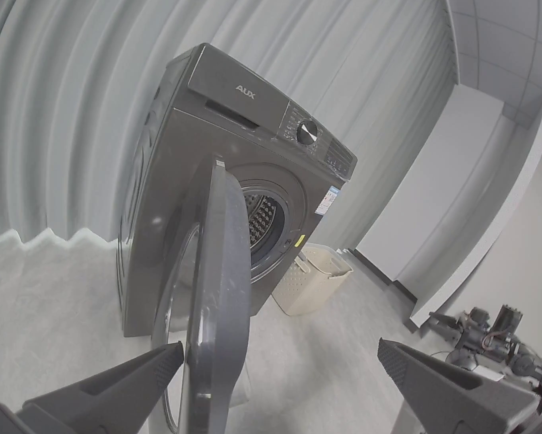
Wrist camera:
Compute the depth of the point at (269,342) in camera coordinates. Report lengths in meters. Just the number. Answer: 0.84
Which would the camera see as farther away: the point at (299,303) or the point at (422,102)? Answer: point at (422,102)
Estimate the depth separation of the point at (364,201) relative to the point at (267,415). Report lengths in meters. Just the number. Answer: 1.63
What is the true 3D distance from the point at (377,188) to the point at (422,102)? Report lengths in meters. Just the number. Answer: 1.06
